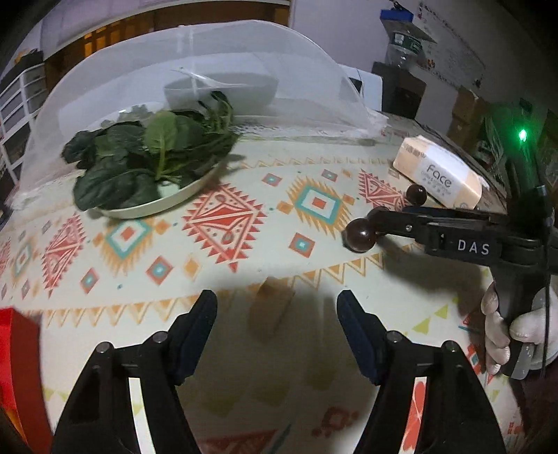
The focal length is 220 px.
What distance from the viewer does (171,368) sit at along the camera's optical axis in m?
0.06

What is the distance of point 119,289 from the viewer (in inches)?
4.93

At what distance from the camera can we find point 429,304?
142 mm

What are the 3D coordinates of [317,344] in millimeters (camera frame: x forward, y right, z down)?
(121, 25, 67)

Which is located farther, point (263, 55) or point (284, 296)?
point (263, 55)

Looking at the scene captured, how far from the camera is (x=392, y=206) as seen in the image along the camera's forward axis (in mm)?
218

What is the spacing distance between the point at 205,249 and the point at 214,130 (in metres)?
0.13

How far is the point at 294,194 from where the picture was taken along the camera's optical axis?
0.688 ft

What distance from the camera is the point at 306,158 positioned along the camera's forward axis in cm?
26.3

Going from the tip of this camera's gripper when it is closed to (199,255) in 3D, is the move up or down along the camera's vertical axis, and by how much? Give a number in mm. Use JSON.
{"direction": "up", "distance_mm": 21}

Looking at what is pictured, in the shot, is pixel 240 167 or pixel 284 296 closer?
pixel 284 296

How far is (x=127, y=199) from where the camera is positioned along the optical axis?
15.3 cm

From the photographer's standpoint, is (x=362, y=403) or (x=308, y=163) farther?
(x=308, y=163)

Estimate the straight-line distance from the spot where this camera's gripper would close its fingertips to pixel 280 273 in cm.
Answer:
2.3

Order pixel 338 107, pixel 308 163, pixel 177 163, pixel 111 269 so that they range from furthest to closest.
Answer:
1. pixel 338 107
2. pixel 308 163
3. pixel 177 163
4. pixel 111 269

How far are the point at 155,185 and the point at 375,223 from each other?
197 millimetres

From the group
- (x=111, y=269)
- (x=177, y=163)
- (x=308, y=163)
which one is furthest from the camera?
(x=308, y=163)

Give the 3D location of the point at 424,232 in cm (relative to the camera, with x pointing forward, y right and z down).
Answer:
(11.6, 9.7, -0.3)

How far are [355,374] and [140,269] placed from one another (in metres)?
0.17

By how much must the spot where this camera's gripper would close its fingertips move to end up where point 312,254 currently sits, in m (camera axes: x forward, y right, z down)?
(0.035, 0.028, -0.021)

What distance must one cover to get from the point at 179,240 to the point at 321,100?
0.29m

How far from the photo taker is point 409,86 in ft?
3.15

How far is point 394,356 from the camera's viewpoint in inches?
2.32

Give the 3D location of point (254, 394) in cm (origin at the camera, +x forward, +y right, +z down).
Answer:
(9.7, -1.3, 8.9)

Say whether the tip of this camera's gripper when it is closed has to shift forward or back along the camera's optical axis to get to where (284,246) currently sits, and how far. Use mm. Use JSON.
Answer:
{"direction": "forward", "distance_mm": 37}

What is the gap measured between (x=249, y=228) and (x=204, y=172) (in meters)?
0.07

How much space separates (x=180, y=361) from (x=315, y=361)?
81 mm
